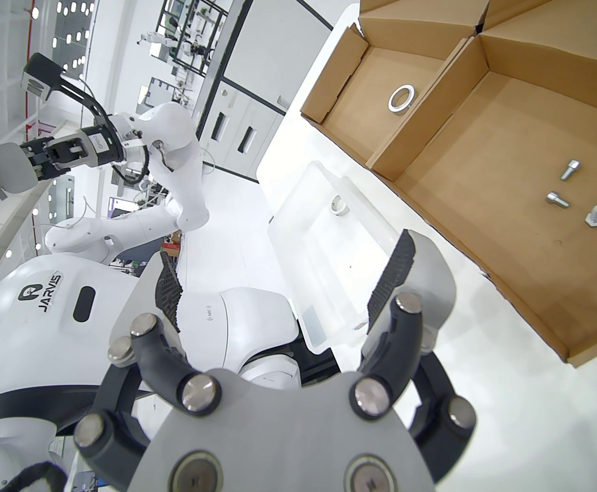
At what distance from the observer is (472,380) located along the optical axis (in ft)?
0.886

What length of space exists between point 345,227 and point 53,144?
46.8cm

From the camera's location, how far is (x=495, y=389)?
25.1 centimetres

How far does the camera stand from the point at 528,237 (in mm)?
248

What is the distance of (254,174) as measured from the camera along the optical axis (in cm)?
113.4

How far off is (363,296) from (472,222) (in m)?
0.205

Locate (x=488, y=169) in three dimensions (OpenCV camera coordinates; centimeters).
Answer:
(24.7, -9.9, 29.0)

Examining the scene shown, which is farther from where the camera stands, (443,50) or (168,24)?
(168,24)

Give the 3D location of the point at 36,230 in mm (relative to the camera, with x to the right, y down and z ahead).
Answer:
(-5933, -333, 4552)

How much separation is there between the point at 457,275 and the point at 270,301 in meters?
0.422

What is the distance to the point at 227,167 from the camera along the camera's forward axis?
41.04 inches

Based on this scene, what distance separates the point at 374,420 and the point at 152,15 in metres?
6.190

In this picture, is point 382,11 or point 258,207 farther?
point 258,207

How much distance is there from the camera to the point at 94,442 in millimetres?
50

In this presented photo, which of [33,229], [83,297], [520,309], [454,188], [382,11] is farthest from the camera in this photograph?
[33,229]

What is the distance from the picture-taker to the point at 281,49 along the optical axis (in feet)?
2.679

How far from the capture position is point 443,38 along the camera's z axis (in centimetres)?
32.4

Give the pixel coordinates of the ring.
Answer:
(401, 99)
